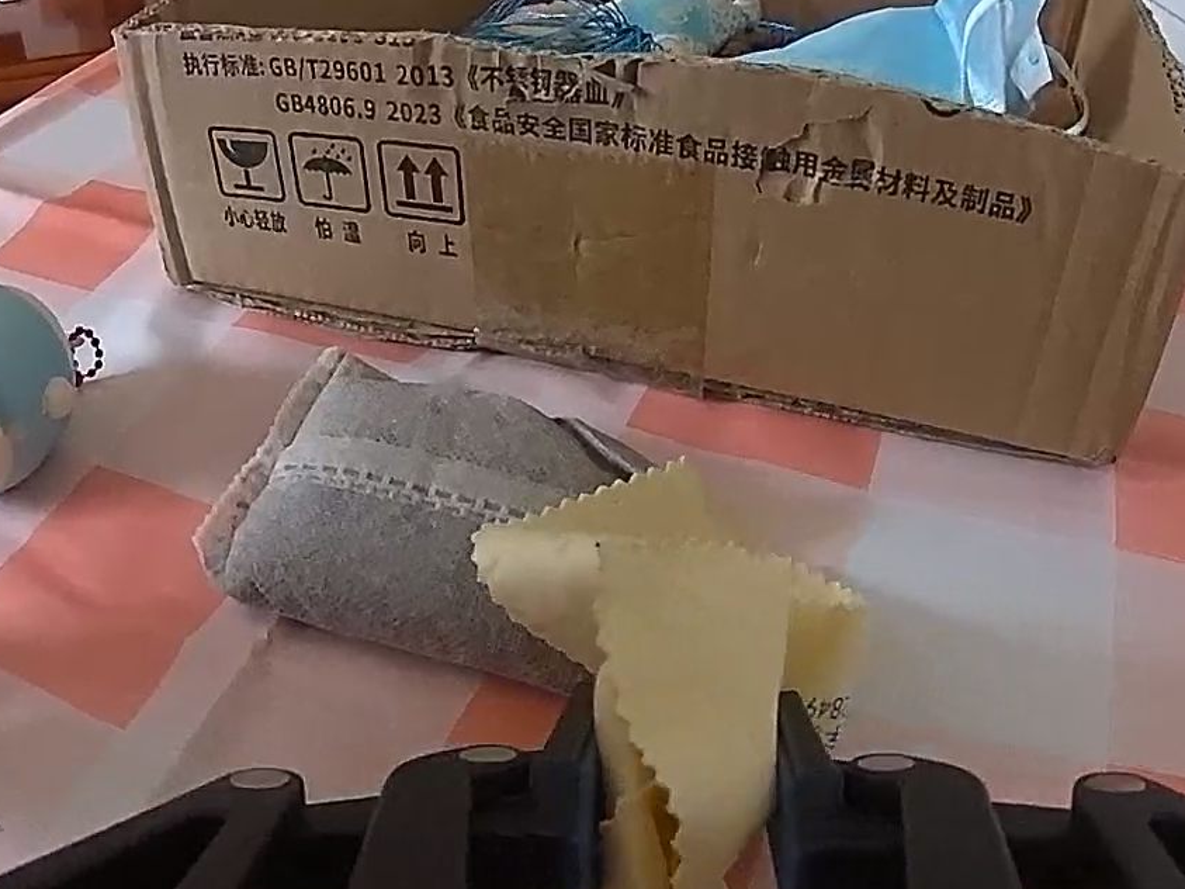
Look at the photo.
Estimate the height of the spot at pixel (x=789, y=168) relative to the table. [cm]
Approx. 6.2 cm

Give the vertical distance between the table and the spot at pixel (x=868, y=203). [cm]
Approx. 5.8 cm

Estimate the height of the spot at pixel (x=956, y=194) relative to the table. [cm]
Approx. 6.4 cm

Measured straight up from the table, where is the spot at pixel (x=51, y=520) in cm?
Approx. 0.0 cm

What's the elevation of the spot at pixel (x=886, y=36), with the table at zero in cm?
Approx. 4.4 cm

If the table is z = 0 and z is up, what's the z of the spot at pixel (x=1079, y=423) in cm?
Approx. 1.6 cm

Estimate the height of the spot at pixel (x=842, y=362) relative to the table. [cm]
Approx. 1.9 cm

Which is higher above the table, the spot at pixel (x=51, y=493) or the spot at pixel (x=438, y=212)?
The spot at pixel (x=438, y=212)

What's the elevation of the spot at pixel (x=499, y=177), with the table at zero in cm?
Approx. 4.9 cm

